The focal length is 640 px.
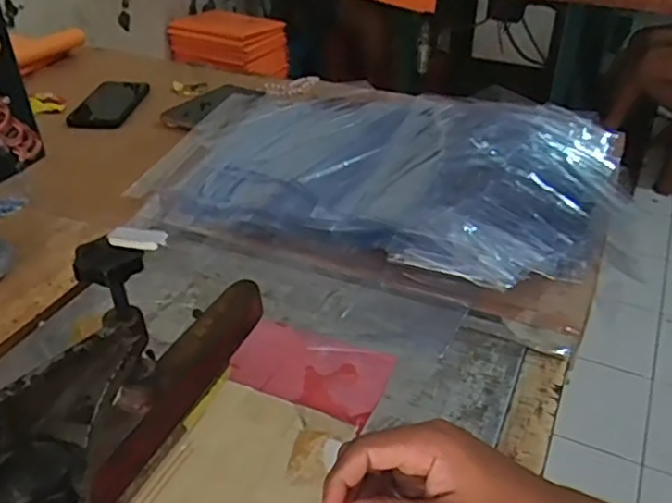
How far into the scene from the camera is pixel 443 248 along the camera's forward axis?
0.607m

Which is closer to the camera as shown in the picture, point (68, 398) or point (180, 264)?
point (68, 398)

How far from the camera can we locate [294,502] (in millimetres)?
428

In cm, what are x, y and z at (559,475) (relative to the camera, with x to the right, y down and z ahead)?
(56.1, 56.4, 161.7)

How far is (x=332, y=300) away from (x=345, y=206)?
11.4 centimetres

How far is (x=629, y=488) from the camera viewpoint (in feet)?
5.264

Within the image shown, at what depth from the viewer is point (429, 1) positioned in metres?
2.313

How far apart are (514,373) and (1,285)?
0.487 meters

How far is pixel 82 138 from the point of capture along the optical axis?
90.1cm

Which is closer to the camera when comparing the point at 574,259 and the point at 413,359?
the point at 413,359

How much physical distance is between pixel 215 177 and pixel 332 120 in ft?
0.722

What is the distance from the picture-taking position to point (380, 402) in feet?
1.640

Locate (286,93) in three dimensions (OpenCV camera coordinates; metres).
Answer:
(-0.078, -0.250, 1.019)

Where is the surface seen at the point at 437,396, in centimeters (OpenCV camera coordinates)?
(8.0, 11.5, 50.9)

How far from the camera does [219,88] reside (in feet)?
3.372

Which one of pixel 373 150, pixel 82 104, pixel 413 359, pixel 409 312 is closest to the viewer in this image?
pixel 413 359

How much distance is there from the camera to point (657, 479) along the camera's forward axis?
5.195 feet

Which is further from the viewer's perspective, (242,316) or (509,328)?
(509,328)

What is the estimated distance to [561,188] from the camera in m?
0.723

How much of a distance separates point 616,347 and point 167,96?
1489 mm

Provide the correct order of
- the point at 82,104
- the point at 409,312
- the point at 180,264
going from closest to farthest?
the point at 409,312 < the point at 180,264 < the point at 82,104

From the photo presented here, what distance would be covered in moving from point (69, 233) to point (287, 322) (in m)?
0.277

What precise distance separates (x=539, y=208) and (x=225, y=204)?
0.333 metres
